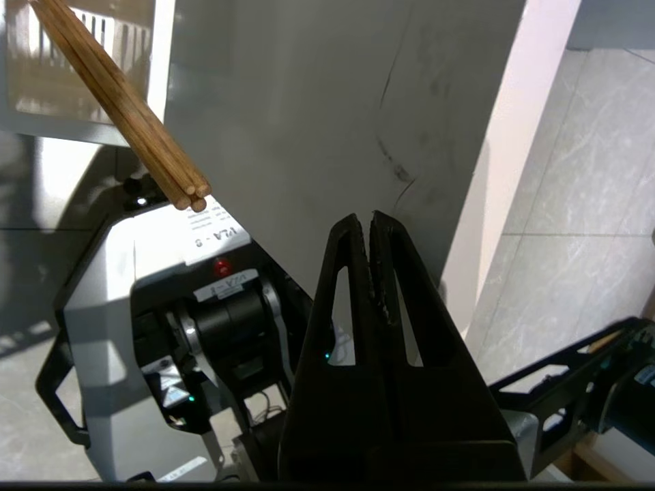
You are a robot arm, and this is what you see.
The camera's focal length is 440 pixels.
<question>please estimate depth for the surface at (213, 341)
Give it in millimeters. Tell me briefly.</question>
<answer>The surface at (213, 341) is at a depth of 737 millimeters.</answer>
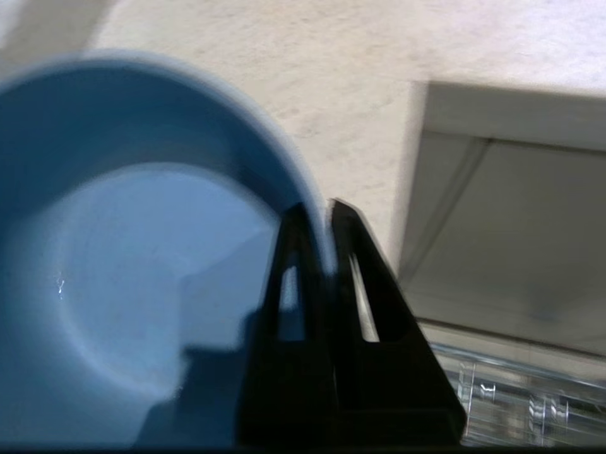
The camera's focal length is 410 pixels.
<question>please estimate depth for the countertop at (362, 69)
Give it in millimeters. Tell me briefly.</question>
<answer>The countertop at (362, 69) is at a depth of 213 millimeters.</answer>
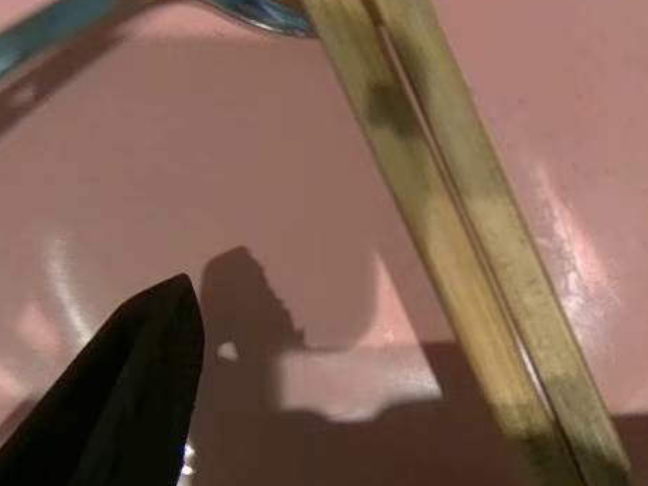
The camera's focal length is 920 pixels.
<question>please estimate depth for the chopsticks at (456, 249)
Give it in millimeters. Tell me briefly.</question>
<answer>The chopsticks at (456, 249) is at a depth of 140 millimeters.</answer>
